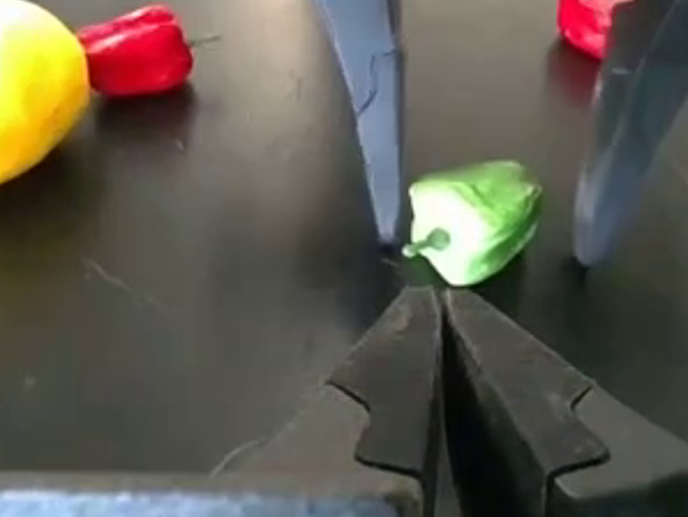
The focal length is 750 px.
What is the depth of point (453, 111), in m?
0.248
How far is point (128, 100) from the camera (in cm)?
24.1
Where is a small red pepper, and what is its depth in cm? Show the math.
Position in the image: (137, 51)
Endpoints: (124, 16), (149, 93)
Apparent span = sqrt((149 - 124)^2 + (93 - 16)^2) = 81 px
True span ≈ 2.5 cm
Depth = focal length * true span / apparent span = 750 * 2.5 / 81 = 23.1 cm
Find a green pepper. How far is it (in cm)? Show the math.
Position in the image: (476, 201)
Endpoints: (412, 223), (536, 223)
Apparent span = 536 - 412 = 124 px
True span ≈ 3.3 cm
Depth = focal length * true span / apparent span = 750 * 3.3 / 124 = 20.0 cm
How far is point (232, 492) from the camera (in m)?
0.034
